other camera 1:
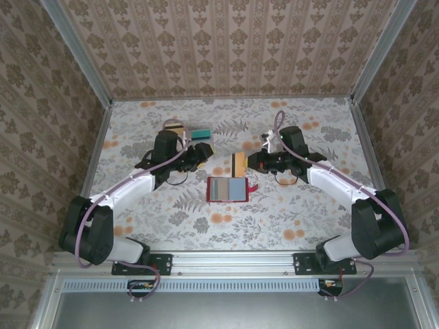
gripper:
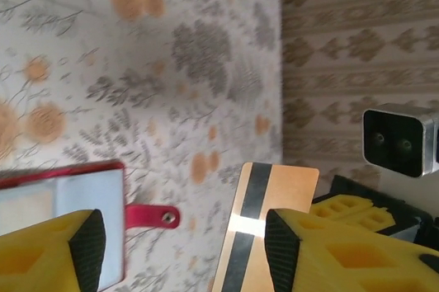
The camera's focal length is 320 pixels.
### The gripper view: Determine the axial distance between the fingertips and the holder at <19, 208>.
roughly 8.2 centimetres

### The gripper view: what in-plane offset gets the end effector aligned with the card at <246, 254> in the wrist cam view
right by 3.3 centimetres / down by 6.9 centimetres

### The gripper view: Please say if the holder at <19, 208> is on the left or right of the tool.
left

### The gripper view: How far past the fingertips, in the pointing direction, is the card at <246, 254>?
roughly 4.6 centimetres

